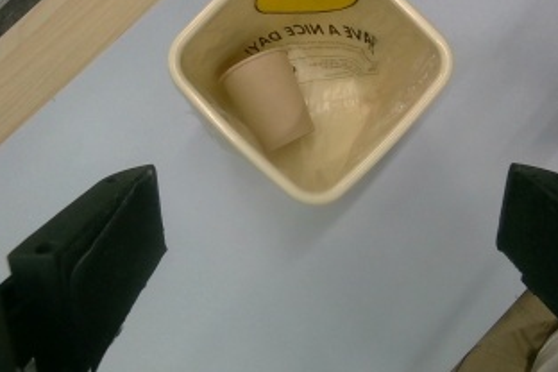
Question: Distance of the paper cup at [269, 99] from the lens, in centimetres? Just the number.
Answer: 34.4

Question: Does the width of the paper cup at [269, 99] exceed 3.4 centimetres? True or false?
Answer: true

